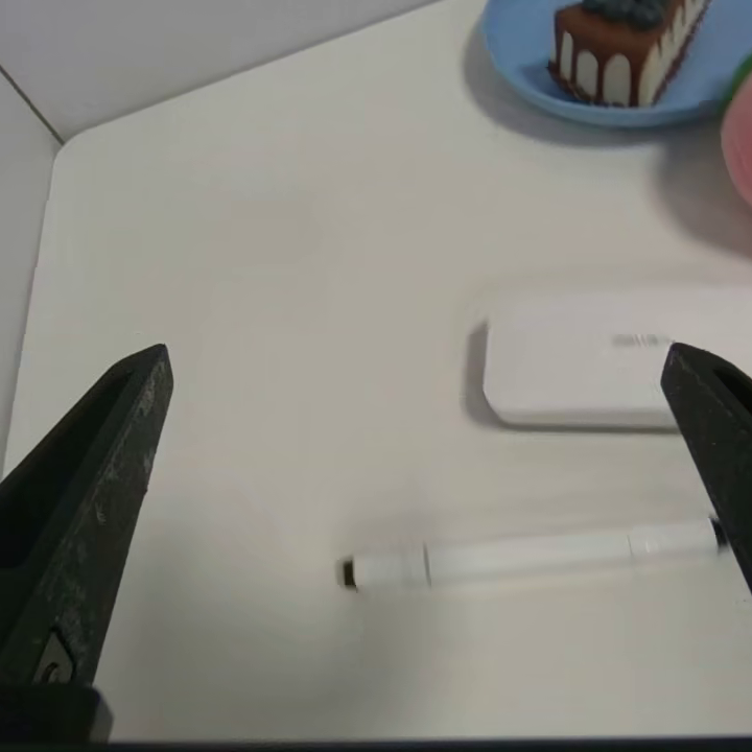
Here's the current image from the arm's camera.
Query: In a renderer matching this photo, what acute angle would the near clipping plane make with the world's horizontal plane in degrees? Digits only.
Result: 34
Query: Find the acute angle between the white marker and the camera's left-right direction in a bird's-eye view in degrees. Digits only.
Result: 1
